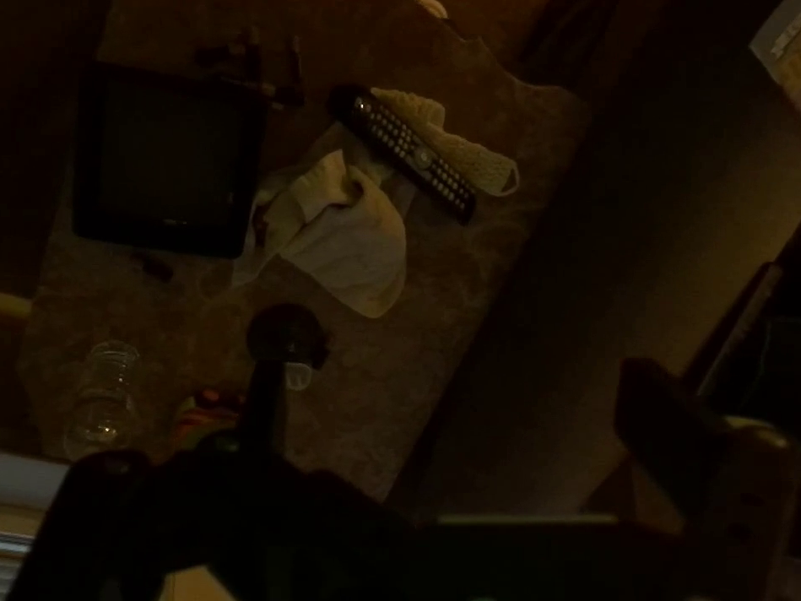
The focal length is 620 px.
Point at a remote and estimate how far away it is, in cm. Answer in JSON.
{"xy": [359, 110], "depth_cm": 63.2}
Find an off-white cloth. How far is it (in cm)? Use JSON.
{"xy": [325, 211], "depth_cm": 65.2}
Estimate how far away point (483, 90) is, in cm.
68.8
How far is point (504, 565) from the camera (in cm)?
8.7
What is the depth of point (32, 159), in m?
1.180
